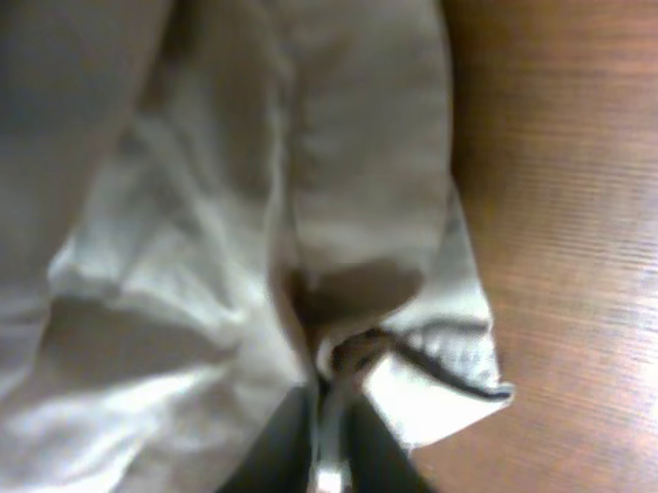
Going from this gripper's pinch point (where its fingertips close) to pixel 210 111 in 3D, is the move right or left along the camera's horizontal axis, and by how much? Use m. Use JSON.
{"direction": "left", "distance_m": 0.024}

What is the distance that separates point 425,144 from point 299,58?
0.028 m

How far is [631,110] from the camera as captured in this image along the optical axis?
7.0cm

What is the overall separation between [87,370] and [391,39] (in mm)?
121

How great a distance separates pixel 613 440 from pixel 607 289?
0.126 feet

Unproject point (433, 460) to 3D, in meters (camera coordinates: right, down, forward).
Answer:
(0.029, 0.059, 0.122)

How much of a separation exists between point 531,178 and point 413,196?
0.021m

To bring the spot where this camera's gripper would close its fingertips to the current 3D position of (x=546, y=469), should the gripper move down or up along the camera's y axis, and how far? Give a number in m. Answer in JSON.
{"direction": "down", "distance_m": 0.020}

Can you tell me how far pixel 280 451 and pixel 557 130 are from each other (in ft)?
0.225

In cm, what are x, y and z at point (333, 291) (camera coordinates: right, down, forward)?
(0.1, 1.0, 9.7)

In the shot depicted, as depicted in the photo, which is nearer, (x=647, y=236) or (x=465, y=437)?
(x=647, y=236)

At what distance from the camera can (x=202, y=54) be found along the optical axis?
0.284 ft

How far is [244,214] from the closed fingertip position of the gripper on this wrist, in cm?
4.5

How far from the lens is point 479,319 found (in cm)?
9.3

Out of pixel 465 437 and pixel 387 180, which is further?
pixel 465 437

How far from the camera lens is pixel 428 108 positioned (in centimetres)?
7.7

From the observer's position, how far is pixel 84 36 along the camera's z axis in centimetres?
9.0

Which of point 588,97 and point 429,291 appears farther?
point 429,291

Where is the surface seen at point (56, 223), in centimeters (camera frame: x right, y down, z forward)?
(-6.9, -0.6, 11.2)

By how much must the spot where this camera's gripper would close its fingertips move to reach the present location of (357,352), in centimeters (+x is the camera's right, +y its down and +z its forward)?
(0.7, -1.1, 0.2)

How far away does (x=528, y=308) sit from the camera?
9.1 centimetres

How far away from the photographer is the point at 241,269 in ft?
0.338

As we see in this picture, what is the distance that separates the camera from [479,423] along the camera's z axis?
0.108m

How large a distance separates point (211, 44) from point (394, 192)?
4.5 centimetres

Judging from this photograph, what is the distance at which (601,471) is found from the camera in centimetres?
10.3
